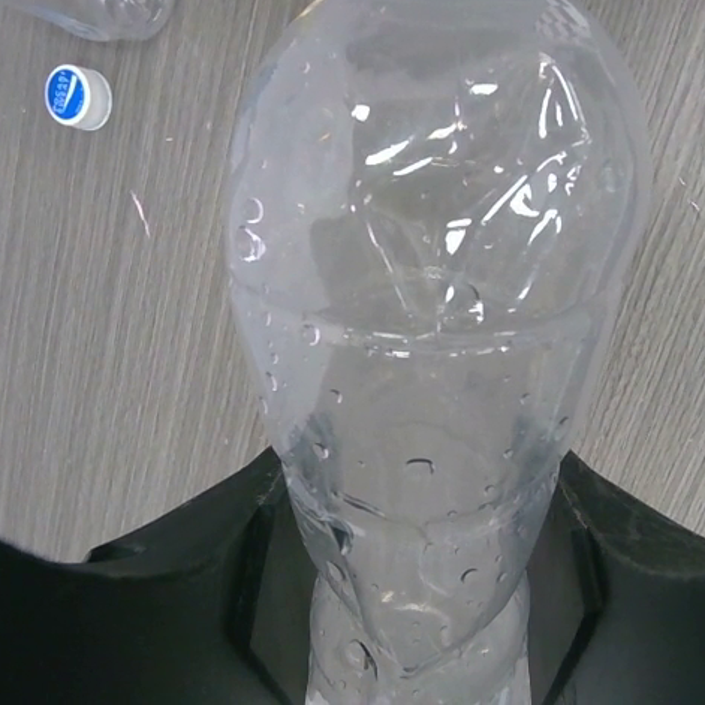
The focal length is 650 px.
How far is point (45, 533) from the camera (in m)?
0.40
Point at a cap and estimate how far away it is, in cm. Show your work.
Pixel: (78, 95)
Opposite edges: (45, 97), (110, 97)
Apparent size = 110 − 45 = 65 px
True size ≈ 3.2 cm
Distance = focal length × true size / apparent size = 650 × 3.2 / 65 = 32.0 cm
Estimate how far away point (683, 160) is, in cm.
25.0
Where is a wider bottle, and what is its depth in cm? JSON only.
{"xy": [413, 376], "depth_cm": 7.2}
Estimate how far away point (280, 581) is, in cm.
9.4
